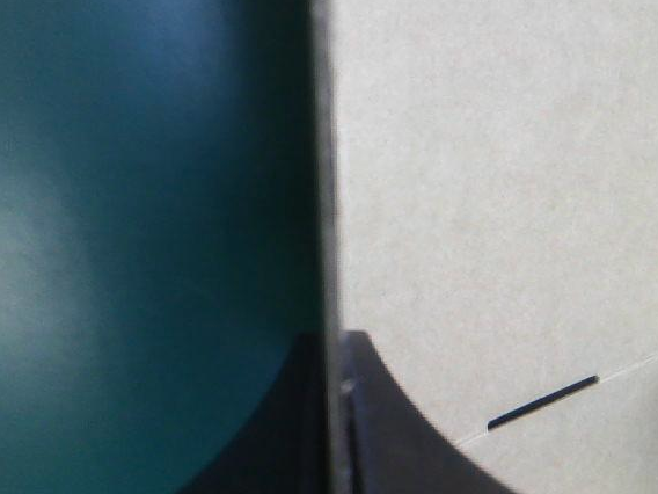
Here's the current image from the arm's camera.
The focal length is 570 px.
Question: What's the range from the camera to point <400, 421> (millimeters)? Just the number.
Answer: 83

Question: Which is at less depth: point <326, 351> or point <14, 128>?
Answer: point <326, 351>

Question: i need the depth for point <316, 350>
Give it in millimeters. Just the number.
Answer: 106

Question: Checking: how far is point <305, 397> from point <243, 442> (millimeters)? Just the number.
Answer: 14

